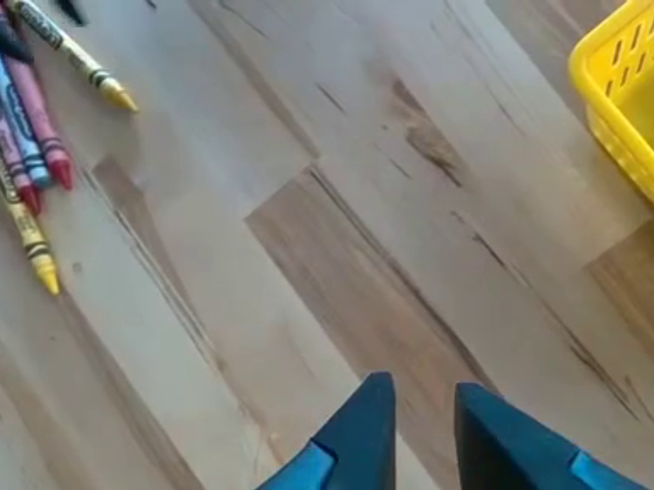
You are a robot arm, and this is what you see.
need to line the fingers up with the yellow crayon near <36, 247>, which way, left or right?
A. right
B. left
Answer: B
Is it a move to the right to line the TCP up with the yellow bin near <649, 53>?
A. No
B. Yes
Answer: B
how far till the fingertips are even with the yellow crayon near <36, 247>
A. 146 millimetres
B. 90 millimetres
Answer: A
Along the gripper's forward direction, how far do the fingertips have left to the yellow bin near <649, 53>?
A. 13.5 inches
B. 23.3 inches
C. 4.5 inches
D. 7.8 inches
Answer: C
